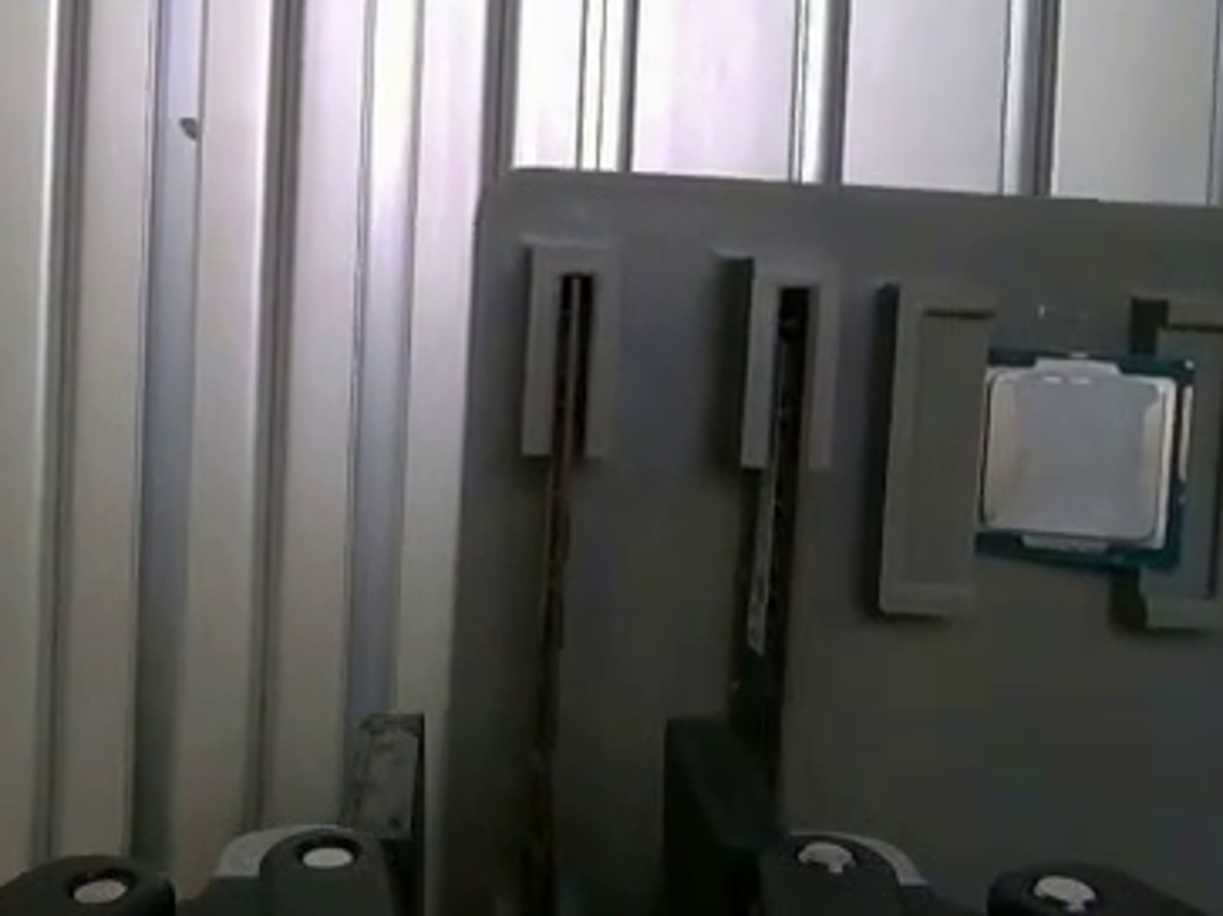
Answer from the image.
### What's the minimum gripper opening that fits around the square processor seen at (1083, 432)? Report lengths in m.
0.033 metres or so.

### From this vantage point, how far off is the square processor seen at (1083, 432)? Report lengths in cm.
Approximately 23.2 centimetres.

